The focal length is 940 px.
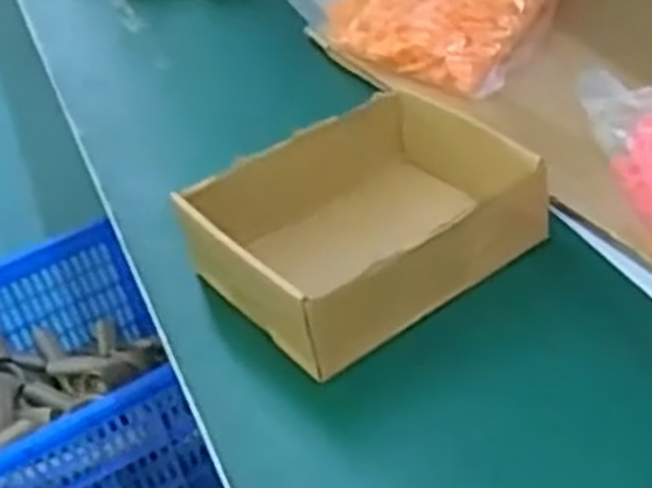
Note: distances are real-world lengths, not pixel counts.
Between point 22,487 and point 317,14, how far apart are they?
735mm

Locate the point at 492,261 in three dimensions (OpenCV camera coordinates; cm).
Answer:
(11.6, 1.2, 63.5)

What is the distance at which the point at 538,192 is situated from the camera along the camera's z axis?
0.641m

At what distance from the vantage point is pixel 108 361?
1442 mm

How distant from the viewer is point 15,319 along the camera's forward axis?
159.2 centimetres

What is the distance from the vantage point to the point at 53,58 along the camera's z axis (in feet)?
3.534

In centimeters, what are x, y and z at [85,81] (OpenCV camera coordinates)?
(-25.3, -17.8, 107.1)

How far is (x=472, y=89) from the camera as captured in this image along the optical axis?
83.7 centimetres

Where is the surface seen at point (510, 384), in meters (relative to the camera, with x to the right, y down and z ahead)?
(0.117, 0.088, 0.579)

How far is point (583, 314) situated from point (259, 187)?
10.08 inches

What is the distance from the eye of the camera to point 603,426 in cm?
53.4

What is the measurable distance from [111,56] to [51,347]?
2.234 feet

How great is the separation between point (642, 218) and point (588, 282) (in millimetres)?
68

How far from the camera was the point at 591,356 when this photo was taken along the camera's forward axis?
571 millimetres

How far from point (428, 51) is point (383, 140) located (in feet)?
0.448

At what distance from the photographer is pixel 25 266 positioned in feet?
5.239

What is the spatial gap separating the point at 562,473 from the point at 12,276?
123.3cm

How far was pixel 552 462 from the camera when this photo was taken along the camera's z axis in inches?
20.94
